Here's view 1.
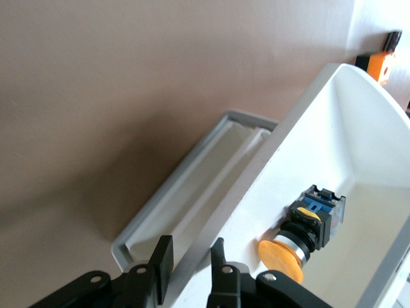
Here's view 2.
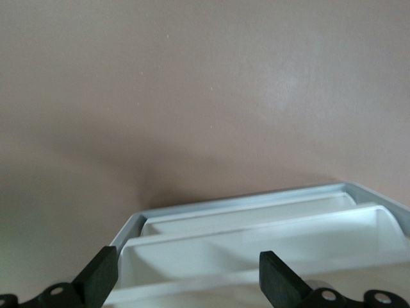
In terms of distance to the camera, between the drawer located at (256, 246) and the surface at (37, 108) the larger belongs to the surface at (37, 108).
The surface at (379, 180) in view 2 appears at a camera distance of 32 centimeters.
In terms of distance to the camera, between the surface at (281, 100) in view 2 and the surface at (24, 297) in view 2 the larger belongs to the surface at (24, 297) in view 2.
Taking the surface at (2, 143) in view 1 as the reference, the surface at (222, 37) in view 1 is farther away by 12 centimeters.
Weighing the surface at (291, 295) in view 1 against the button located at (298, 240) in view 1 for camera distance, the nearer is the surface at (291, 295) in view 1.
